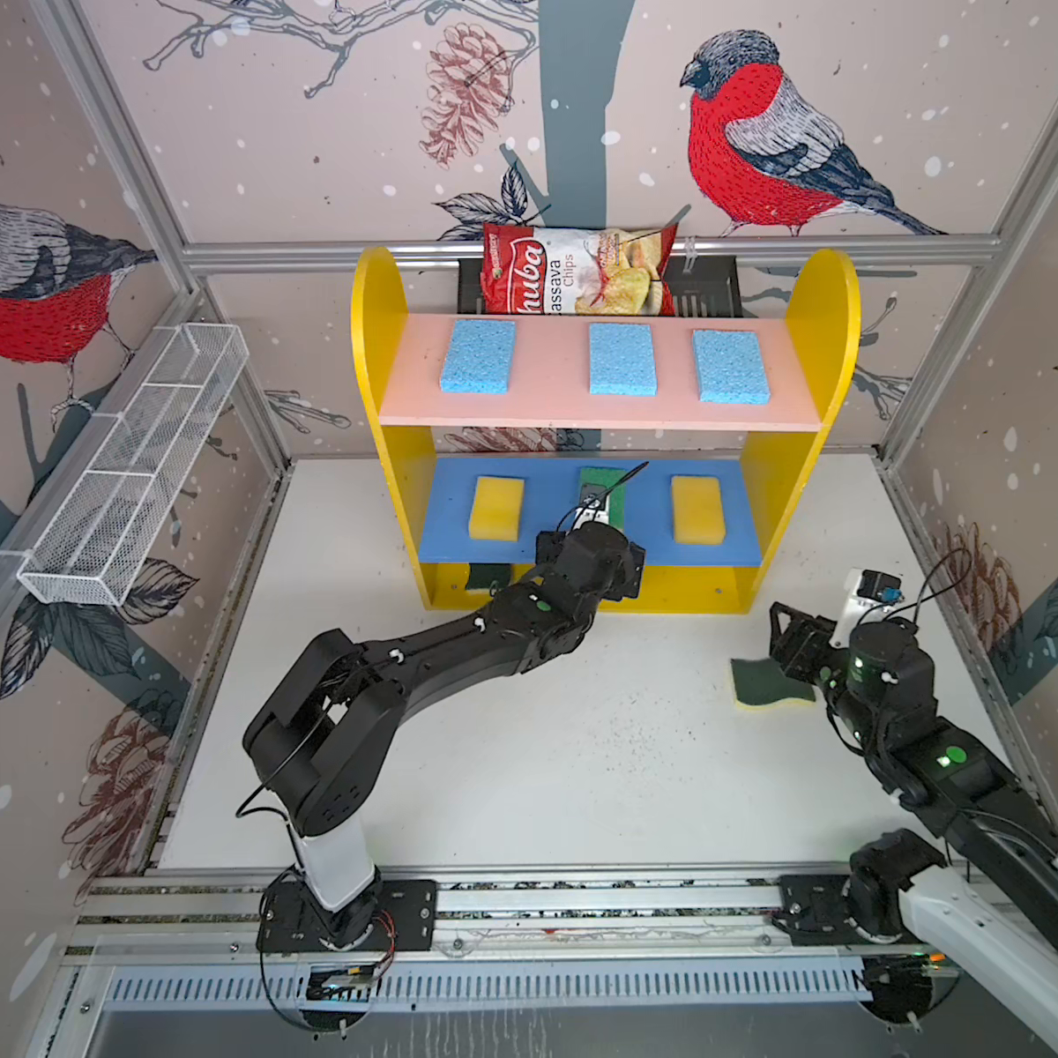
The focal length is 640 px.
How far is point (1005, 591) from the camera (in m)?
0.954
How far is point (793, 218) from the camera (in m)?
0.943
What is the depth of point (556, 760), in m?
0.873
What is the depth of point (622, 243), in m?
0.866
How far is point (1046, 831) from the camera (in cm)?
50.1
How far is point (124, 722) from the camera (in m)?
0.843
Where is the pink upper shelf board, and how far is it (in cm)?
(548, 386), 74.0 cm
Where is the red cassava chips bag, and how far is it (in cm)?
(622, 271), 87.7 cm
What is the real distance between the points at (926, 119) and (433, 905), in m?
1.162
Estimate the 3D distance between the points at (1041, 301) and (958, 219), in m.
0.200
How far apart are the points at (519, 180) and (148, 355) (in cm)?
56.3
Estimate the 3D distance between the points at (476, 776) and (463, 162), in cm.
83.5
